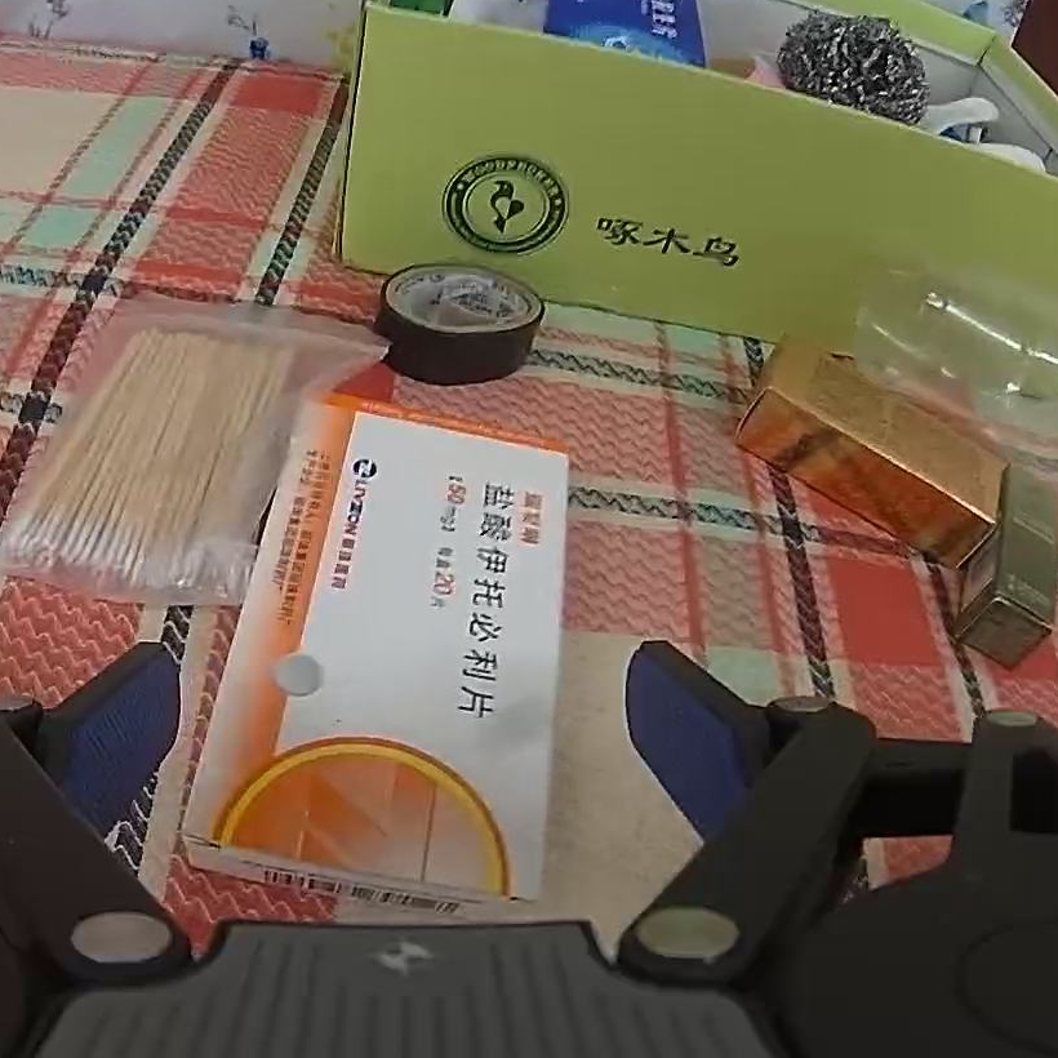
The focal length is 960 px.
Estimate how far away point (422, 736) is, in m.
0.176
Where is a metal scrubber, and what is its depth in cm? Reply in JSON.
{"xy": [854, 66], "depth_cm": 28.3}
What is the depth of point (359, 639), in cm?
18.8
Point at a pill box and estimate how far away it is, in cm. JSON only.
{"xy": [400, 649], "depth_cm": 18.8}
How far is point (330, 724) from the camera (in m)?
0.175
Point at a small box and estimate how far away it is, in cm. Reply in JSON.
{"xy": [865, 454], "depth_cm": 24.5}
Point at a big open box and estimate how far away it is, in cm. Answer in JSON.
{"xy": [738, 195], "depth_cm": 26.1}
